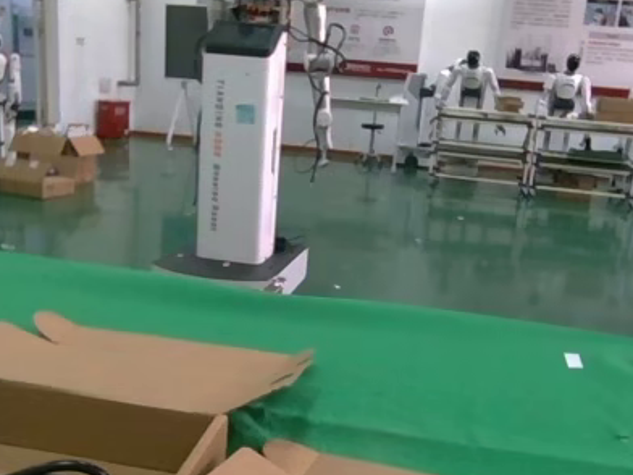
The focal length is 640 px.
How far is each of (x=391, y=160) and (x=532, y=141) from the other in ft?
4.81

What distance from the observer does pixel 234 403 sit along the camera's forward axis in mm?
481

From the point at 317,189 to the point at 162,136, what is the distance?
8.532 feet

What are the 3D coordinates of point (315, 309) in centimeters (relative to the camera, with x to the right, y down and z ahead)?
(0.0, 9.0, 78.9)

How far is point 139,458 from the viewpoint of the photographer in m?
0.46

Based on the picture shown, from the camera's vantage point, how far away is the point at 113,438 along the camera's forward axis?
0.46 metres

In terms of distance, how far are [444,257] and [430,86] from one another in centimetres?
297.7

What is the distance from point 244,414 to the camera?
1.687ft

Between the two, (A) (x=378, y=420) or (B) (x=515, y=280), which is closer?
(A) (x=378, y=420)

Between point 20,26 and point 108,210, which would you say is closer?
point 108,210

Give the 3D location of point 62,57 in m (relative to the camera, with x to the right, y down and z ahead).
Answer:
(-2.557, -1.811, 6.494)

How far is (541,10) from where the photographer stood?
20.267 ft

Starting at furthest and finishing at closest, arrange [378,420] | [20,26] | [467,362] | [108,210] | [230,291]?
[20,26] > [108,210] > [230,291] > [467,362] > [378,420]

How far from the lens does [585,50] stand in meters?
6.16

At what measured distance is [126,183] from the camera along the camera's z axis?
5396 millimetres

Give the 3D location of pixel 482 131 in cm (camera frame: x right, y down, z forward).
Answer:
(160.9, -102.4, 612.3)

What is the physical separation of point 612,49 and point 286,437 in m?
6.61

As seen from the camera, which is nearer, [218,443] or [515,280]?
[218,443]

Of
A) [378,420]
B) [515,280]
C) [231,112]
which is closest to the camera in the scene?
[378,420]

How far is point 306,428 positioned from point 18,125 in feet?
20.69

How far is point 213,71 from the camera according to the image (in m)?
2.54

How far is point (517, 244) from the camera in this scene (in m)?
4.29

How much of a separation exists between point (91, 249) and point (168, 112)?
368.8 centimetres
